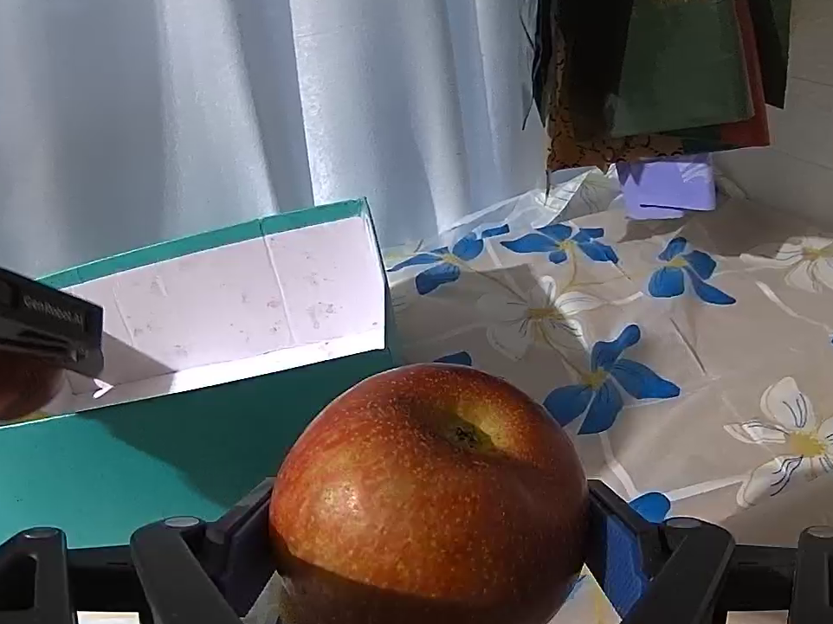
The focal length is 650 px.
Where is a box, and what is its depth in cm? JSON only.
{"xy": [236, 330], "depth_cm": 48.2}
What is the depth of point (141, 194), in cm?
52.0
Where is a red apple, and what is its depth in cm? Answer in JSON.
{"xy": [429, 505], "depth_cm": 9.9}
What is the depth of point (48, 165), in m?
0.462
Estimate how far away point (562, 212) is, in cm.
62.6
